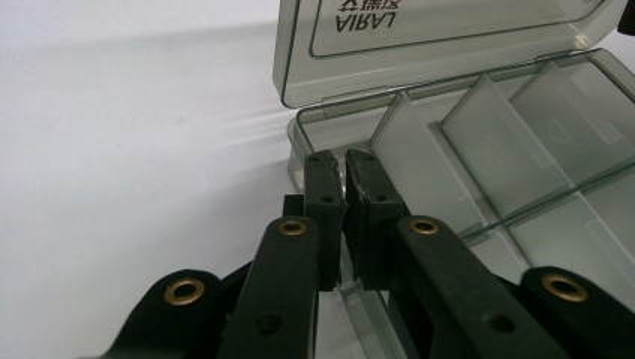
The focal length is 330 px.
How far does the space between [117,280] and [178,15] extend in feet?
0.50

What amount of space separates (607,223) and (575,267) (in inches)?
1.97

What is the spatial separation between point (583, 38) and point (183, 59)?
0.743ft

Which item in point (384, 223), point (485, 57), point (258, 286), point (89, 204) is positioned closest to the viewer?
point (258, 286)

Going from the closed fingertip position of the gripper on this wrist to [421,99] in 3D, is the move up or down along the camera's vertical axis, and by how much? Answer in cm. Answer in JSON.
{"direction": "up", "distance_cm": 3.3}

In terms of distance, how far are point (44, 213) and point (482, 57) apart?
0.669 ft

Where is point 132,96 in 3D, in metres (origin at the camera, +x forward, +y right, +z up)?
(0.158, -0.091, 0.041)

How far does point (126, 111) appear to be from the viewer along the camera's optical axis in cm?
15.4

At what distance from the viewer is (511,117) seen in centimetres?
14.6

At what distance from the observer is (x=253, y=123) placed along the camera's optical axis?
0.543ft

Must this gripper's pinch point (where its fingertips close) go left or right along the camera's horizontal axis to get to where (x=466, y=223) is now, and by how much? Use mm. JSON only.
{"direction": "right", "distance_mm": 51}

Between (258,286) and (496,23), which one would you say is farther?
(496,23)

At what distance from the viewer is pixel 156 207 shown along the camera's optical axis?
5.35 inches

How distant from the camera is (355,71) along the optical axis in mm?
130

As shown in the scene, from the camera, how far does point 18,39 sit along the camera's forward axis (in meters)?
0.16

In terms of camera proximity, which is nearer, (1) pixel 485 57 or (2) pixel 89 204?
(2) pixel 89 204

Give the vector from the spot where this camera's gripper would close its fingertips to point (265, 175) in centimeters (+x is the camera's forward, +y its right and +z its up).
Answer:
(4.5, -2.9, -0.3)

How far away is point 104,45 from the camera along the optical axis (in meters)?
0.17

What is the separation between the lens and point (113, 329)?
0.11 meters

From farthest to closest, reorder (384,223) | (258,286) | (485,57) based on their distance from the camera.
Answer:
(485,57) → (384,223) → (258,286)

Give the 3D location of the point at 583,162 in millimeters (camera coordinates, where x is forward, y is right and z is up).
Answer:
(167, 138, 9)

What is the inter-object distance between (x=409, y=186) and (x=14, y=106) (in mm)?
180

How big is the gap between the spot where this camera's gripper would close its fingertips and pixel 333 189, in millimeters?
22

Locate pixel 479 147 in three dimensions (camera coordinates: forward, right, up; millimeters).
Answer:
(166, 83, 17)

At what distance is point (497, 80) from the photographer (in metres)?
0.17

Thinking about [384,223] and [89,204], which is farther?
[89,204]

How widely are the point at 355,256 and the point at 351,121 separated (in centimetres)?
7.3
